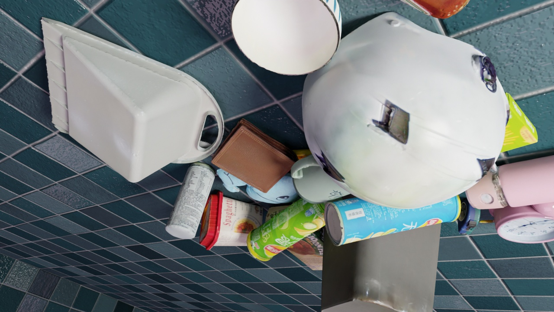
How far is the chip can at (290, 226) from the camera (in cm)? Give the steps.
Edge pixels: (248, 250), (324, 204)
True span across the view ≈ 17.4 cm
Span in pixels = √((324 − 248)² + (250 − 204)²) = 89 px
Focal length ≈ 400 px
Depth = focal length × true span / span in pixels = 400 × 17.4 / 89 = 78.2 cm
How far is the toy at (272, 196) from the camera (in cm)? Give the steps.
Edge pixels: (222, 184), (295, 190)
True span across the view ≈ 14.2 cm
Span in pixels = √((295 − 222)² + (190 − 184)²) = 73 px
Depth = focal length × true span / span in pixels = 400 × 14.2 / 73 = 77.8 cm
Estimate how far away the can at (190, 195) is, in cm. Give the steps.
Edge pixels: (205, 163), (177, 237)
True span across the view ≈ 15.6 cm
Span in pixels = √((205 − 177)² + (237 − 163)²) = 79 px
Depth = focal length × true span / span in pixels = 400 × 15.6 / 79 = 79.0 cm
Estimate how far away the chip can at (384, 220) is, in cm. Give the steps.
Edge pixels: (325, 226), (460, 198)
True span across the view ≈ 22.4 cm
Span in pixels = √((460 − 325)² + (226 − 198)²) = 138 px
Depth = focal length × true span / span in pixels = 400 × 22.4 / 138 = 64.9 cm
